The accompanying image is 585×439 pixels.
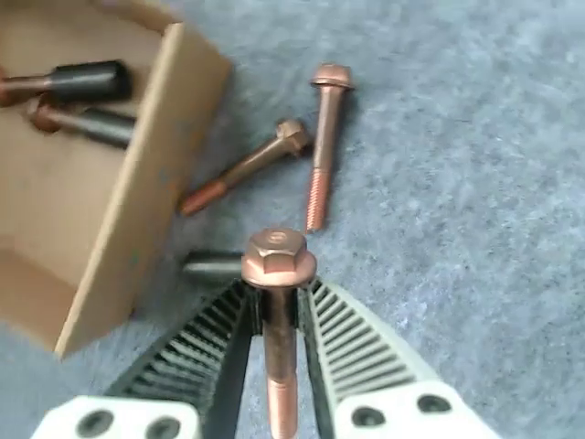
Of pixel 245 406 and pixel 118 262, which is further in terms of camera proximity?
pixel 245 406

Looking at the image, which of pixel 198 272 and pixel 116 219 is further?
pixel 198 272

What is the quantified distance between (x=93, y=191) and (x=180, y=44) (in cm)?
10.7

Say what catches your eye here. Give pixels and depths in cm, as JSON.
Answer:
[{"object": "copper hex-head bolt", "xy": [279, 261], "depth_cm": 11.5}, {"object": "open brown cardboard box", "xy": [138, 210], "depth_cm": 17.9}, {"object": "spare dark sleeve", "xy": [212, 265], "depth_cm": 19.9}, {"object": "grey carpet", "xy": [475, 137], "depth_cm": 18.0}]

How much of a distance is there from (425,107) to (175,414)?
0.523ft

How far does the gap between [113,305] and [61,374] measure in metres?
0.080

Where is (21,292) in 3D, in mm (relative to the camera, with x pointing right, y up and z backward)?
(-135, -36, -206)

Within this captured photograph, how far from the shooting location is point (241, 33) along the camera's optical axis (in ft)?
0.646

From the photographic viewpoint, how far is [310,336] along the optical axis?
101mm

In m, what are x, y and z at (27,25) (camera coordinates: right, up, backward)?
(-0.141, 0.103, -0.219)

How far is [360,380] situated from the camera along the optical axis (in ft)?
0.277

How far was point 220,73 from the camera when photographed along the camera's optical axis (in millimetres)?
192

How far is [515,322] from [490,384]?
0.031 meters

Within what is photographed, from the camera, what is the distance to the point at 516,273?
0.181m

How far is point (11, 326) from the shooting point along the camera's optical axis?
182mm

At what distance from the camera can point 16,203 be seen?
23.3 cm

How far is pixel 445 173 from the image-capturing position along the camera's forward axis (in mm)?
184
